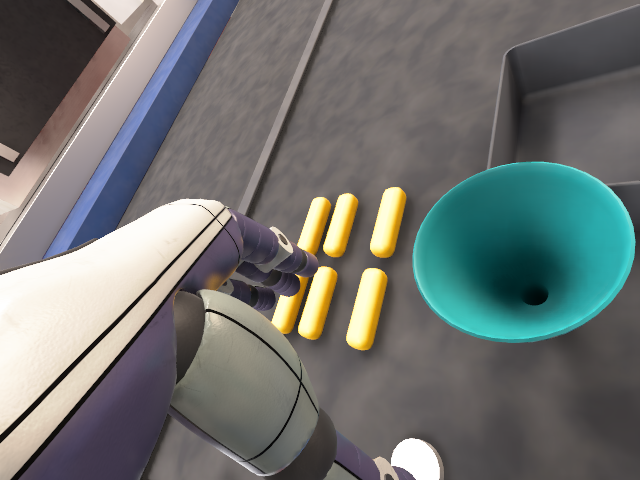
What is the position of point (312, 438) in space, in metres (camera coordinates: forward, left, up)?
(0.092, 0.002, -0.050)

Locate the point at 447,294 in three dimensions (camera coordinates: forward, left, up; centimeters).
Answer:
(19.8, -6.9, -3.0)

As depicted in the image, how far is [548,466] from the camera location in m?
0.218

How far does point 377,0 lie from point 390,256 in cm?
50.0

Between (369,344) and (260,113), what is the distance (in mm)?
527

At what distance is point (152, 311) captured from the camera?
6.9cm

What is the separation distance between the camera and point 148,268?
0.251 feet

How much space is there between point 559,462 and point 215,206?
24.6cm

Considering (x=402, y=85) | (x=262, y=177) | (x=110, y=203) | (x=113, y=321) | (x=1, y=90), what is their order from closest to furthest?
1. (x=113, y=321)
2. (x=402, y=85)
3. (x=262, y=177)
4. (x=110, y=203)
5. (x=1, y=90)

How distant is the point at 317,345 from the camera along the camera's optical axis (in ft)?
1.188

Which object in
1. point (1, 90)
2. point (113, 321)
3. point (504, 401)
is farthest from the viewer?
point (1, 90)

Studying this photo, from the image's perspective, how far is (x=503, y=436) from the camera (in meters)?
0.238

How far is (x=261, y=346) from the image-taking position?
8.3cm

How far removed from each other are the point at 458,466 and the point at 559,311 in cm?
13.4

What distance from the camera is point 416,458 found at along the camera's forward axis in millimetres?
255

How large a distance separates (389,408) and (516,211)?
182mm

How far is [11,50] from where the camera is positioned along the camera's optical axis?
6.441ft

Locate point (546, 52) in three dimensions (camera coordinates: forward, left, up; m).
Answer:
(0.301, -0.187, 0.155)

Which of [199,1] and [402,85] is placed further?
[199,1]

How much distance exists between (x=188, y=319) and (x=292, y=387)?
0.030 m

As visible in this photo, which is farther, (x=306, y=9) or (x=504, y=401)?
(x=306, y=9)

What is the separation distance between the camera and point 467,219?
21.3 centimetres

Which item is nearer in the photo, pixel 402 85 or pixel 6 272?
pixel 6 272
